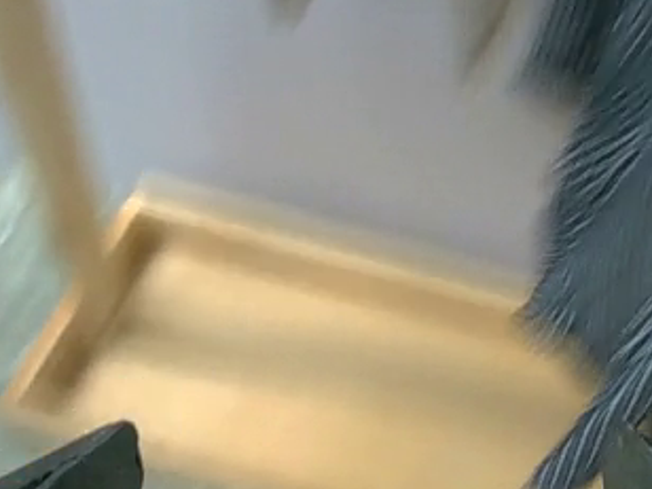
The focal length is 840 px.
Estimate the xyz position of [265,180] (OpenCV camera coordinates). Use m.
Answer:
(-0.051, -0.054, 0.749)

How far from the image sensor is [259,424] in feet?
2.194

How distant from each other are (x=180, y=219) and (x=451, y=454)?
310 millimetres

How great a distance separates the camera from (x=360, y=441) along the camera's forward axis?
0.660 metres

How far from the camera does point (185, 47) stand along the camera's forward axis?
2.203 ft

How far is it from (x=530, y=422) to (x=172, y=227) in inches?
13.94

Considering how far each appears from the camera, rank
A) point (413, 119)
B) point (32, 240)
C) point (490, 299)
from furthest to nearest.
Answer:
point (32, 240), point (490, 299), point (413, 119)

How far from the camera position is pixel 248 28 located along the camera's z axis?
640 mm

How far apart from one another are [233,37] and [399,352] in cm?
28.7

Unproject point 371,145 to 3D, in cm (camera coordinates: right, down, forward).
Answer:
(3.8, -7.8, 68.2)

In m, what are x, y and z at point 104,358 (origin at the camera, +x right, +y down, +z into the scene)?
(-0.183, 0.096, 0.705)

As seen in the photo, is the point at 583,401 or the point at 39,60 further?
the point at 583,401

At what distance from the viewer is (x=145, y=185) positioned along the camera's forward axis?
2.626 ft

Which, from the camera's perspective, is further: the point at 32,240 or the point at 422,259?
the point at 32,240

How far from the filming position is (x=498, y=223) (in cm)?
69.6

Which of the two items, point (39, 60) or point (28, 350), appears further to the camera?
point (28, 350)

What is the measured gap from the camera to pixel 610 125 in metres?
0.425

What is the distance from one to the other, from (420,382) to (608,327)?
0.311m

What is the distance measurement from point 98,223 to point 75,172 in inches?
2.44

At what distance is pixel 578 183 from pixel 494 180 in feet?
0.694

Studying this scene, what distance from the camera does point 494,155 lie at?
0.648m

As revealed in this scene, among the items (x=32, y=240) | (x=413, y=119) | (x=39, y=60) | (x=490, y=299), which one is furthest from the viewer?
(x=32, y=240)

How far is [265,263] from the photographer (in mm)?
753
